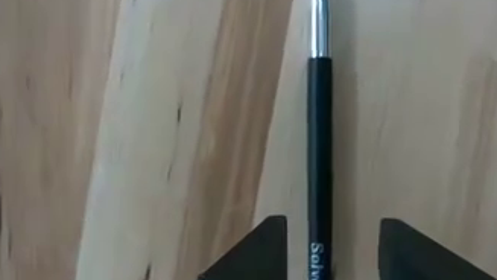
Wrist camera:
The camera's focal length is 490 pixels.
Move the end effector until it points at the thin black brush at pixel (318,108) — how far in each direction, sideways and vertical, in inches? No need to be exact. left: 0 and up: 1
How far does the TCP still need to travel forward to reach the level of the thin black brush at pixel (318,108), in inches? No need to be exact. 1
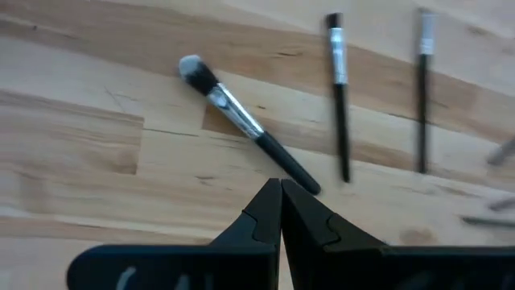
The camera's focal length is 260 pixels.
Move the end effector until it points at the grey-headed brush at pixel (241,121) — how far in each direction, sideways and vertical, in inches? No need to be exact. left: 1 and up: 0
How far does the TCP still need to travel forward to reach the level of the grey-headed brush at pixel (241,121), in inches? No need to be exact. 4
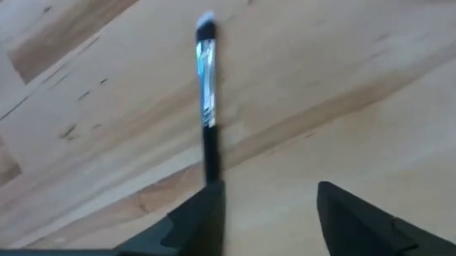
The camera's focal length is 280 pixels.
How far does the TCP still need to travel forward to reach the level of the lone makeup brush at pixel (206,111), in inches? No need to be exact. 2
